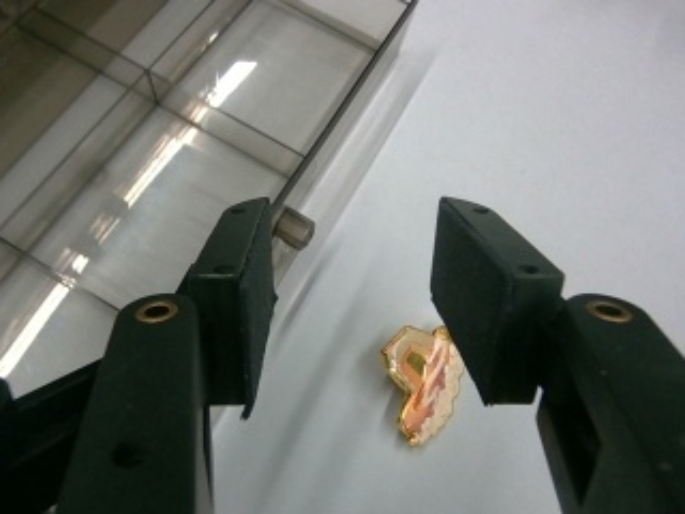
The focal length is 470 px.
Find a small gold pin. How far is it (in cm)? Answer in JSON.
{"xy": [422, 363], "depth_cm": 14.4}
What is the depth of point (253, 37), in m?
0.20
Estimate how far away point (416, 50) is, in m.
0.20
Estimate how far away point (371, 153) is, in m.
0.18
